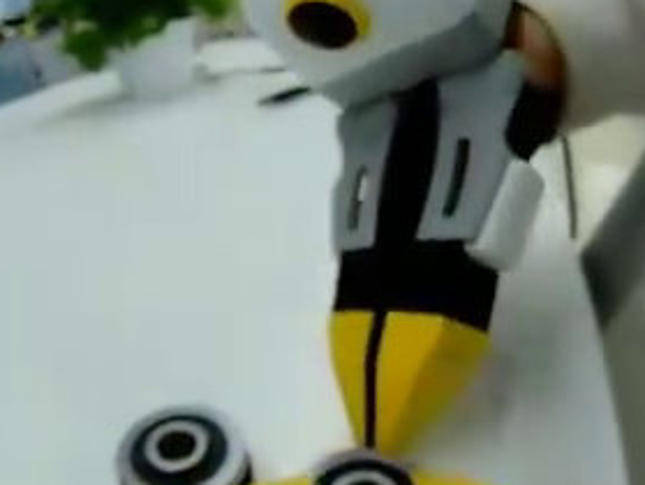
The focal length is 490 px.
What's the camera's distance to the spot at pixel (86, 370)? 8 in
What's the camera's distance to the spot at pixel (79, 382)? 7 in
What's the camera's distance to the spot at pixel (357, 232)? 7 in
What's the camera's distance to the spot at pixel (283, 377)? 7 in
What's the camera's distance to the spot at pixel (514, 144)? 5 in
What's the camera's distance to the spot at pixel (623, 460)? 5 in
